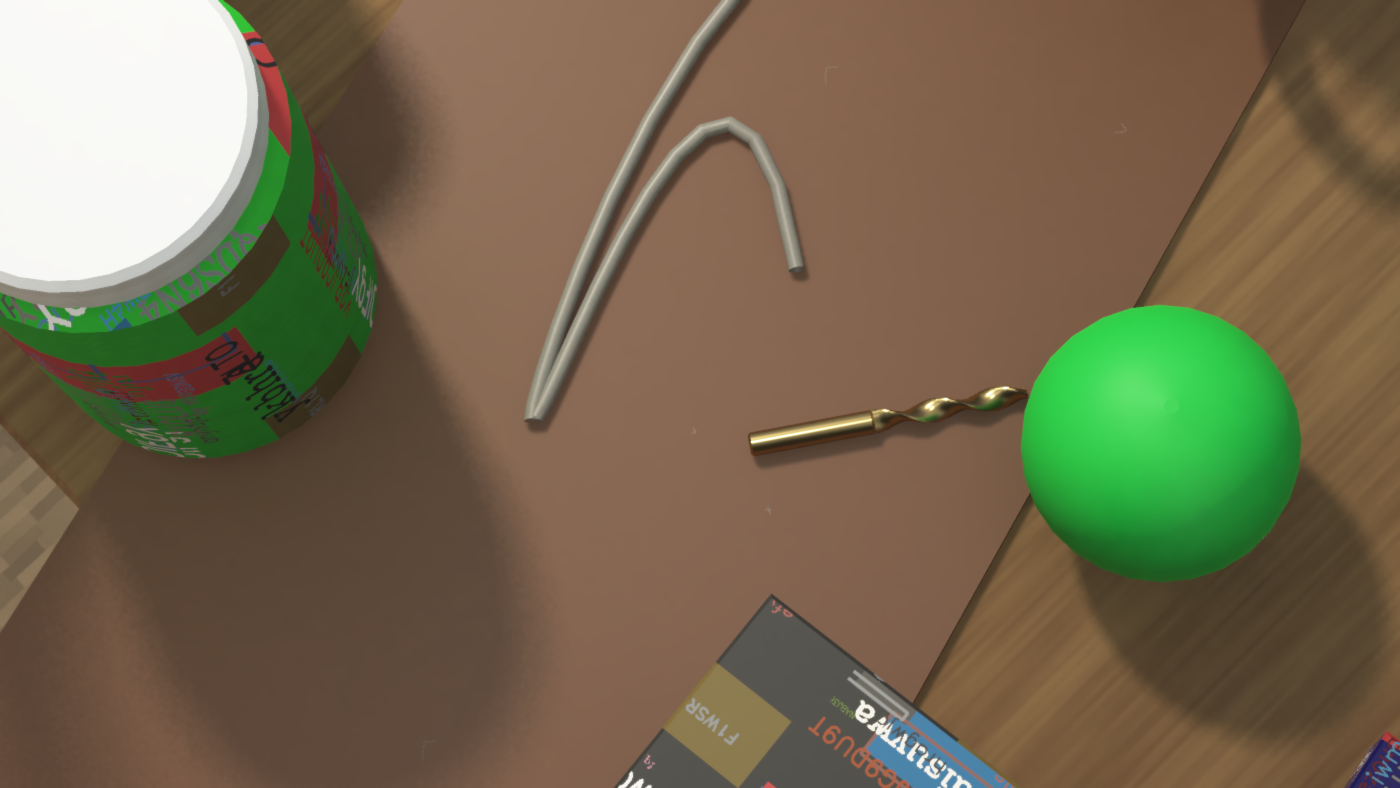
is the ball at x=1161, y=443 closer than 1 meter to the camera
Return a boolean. true
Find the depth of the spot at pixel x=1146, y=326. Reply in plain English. Close to 0.681 meters.
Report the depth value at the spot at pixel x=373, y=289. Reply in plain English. Around 0.748 meters.
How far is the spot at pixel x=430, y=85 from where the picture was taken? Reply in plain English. It's roughly 0.775 meters from the lens.
